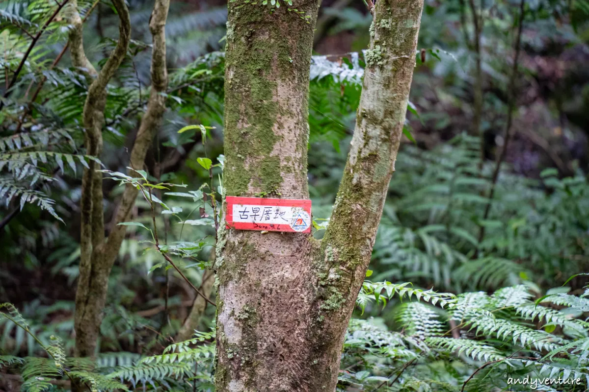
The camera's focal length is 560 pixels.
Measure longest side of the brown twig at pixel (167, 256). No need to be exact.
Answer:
0.27 m
